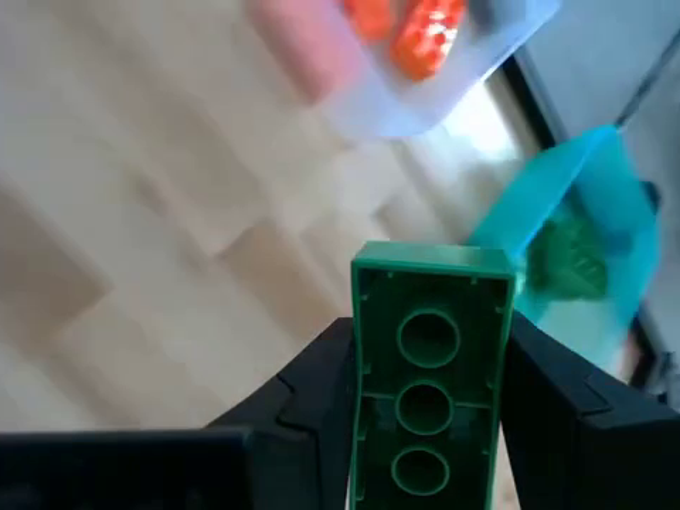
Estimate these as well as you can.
Input: Under 36 millimeters from the camera, the green block at pixel [429, 353]? Reply YES or NO.
Output: NO
Input: So how far is the green block at pixel [429, 353] from pixel [471, 452]?
Output: ~24 millimeters
Input: Estimate the depth separation of pixel [276, 102] relative to pixel [29, 479].
Output: ~218 millimeters
Input: Tell me the distance from the camera to pixel [471, 452].
Output: ~93 millimeters
Input: depth check: pixel [377, 488] beyond pixel [585, 47]? Reply YES or NO.
Output: NO
Input: Camera-to-pixel [97, 233] range?
Output: ~208 millimeters
